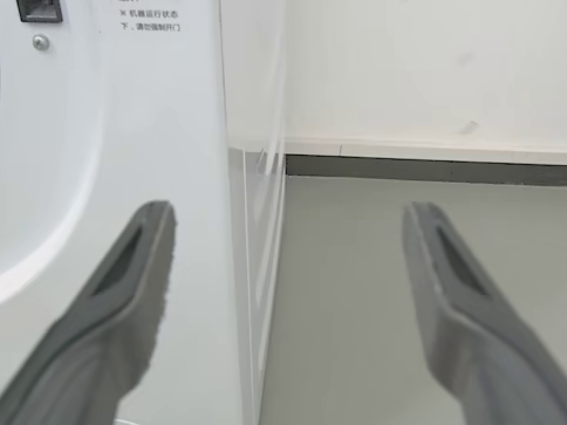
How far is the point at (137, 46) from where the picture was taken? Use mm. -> 292 mm
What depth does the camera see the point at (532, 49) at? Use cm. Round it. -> 88 cm
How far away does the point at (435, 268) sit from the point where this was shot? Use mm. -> 93 mm
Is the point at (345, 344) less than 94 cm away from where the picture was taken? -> yes
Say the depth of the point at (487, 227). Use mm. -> 926 mm
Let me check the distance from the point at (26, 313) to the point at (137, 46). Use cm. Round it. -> 23 cm
